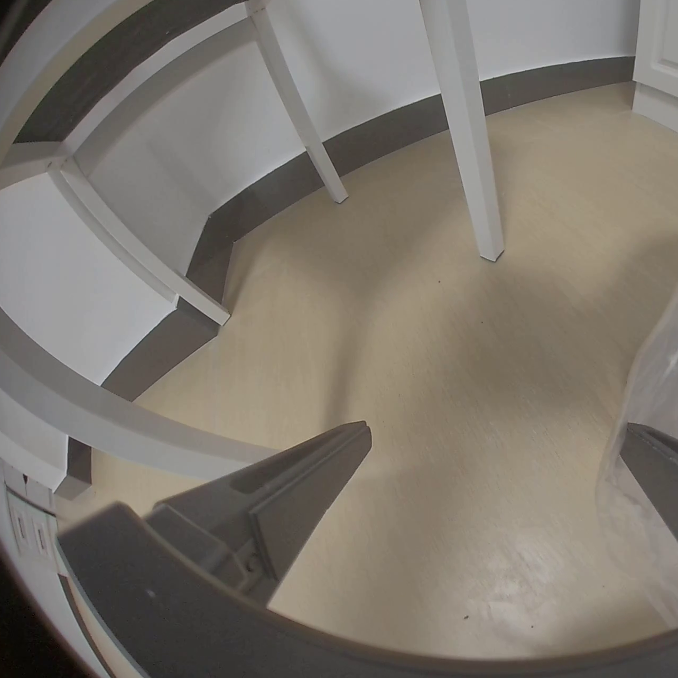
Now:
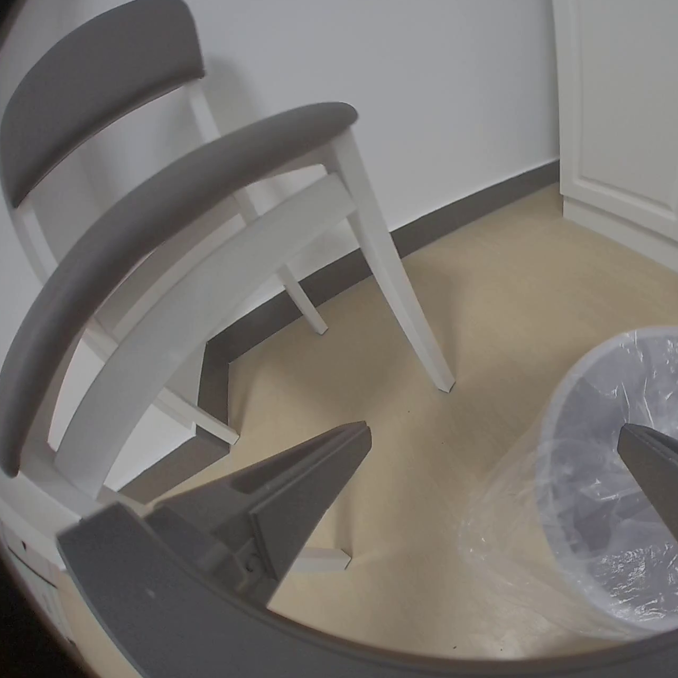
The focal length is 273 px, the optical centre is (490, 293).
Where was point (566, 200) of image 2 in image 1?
[639, 88]
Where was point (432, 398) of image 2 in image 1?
[472, 268]
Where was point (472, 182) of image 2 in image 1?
[531, 57]
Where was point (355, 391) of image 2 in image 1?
[373, 258]
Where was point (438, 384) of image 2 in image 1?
[482, 251]
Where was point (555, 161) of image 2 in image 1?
[628, 56]
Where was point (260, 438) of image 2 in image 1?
[254, 316]
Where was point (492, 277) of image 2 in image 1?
[552, 152]
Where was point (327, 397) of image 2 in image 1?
[338, 265]
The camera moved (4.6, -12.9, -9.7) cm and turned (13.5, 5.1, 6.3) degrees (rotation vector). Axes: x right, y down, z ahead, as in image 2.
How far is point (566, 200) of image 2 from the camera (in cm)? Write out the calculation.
Match in image 1: (639, 88)
Lens distortion: too large to triangulate
Depth by eye ≈ 78.4 cm
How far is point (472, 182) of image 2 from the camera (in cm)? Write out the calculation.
Match in image 1: (531, 57)
Lens distortion: too large to triangulate
Depth by eye ≈ 80.8 cm
